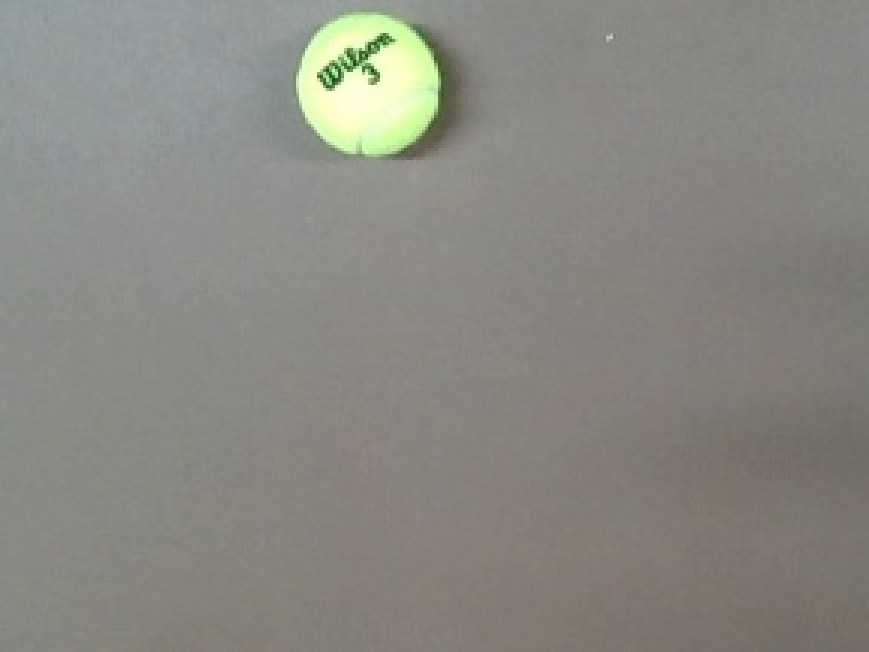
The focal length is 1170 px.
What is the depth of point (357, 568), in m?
0.664
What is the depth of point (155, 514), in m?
0.659
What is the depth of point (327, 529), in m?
0.659
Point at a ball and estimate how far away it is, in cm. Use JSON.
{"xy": [369, 73], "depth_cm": 54.7}
